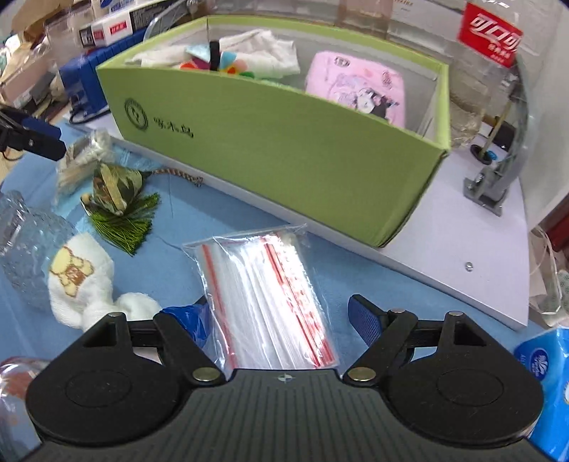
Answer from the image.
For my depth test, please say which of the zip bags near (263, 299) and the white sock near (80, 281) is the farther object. the zip bags
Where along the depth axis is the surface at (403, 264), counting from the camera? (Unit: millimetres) 165 mm
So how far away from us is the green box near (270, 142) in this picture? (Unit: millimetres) 142 mm
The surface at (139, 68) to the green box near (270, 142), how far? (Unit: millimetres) 114 mm
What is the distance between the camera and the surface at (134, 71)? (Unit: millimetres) 143 mm
